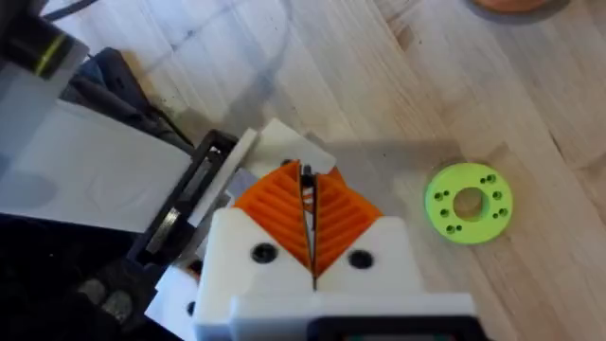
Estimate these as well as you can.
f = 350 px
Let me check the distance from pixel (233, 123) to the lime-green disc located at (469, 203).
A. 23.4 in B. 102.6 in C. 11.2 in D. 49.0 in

C.

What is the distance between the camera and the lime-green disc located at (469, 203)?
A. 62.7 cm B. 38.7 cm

B.

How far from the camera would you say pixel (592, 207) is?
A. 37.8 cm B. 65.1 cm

A.

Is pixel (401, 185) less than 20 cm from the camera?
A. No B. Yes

A.

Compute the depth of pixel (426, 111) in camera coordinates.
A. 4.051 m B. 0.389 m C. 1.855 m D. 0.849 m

B.

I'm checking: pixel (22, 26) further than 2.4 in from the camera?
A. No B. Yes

B.

